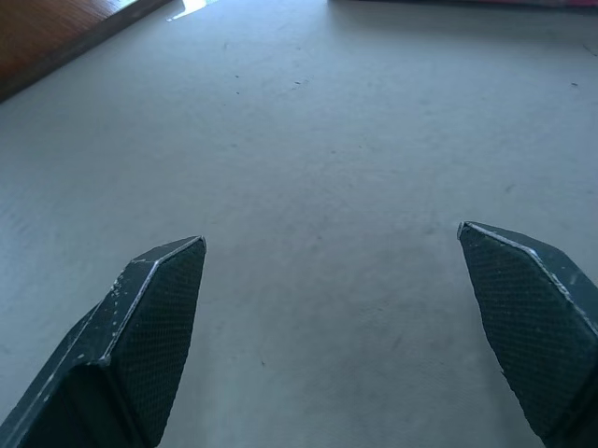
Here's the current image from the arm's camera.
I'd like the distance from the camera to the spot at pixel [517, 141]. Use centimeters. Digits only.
13.6
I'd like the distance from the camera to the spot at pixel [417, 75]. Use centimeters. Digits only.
16.7
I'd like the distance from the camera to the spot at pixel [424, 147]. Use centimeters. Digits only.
14.2
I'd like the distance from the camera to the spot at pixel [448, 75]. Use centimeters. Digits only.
16.3
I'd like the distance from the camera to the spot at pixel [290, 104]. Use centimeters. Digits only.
17.1
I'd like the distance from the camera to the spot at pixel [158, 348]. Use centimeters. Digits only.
7.0
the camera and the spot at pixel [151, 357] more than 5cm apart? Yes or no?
yes
